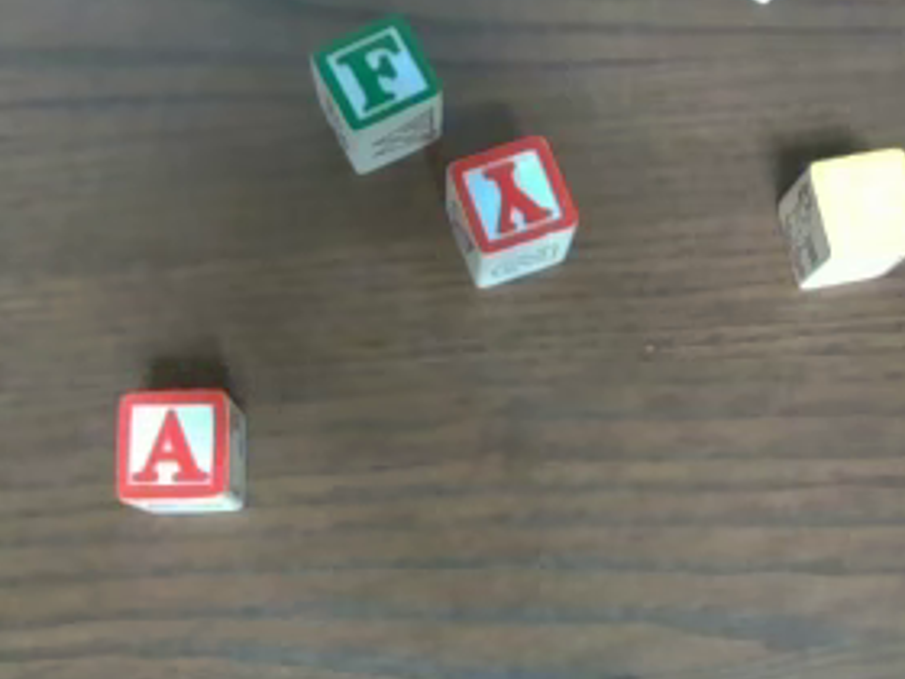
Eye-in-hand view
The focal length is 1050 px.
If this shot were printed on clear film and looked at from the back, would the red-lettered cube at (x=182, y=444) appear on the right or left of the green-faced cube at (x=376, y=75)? Right
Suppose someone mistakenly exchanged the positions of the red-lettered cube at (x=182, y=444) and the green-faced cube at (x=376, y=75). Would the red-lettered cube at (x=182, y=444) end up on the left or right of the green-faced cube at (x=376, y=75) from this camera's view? Right
